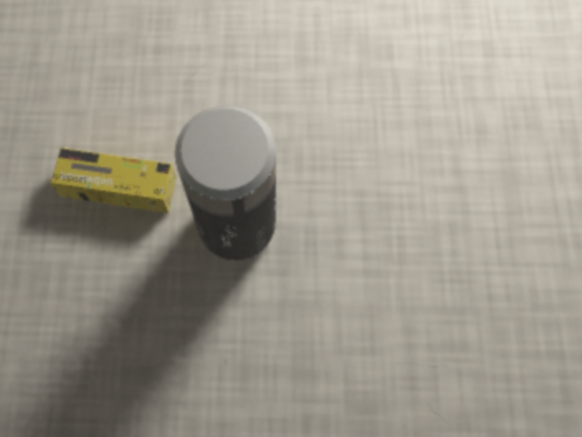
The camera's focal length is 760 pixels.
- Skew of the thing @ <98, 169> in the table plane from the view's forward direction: 86°
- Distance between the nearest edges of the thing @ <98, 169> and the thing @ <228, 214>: 20 mm
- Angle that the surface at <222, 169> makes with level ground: 0°
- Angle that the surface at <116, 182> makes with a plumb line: 89°
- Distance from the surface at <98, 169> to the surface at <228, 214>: 133 mm
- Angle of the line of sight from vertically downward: 17°
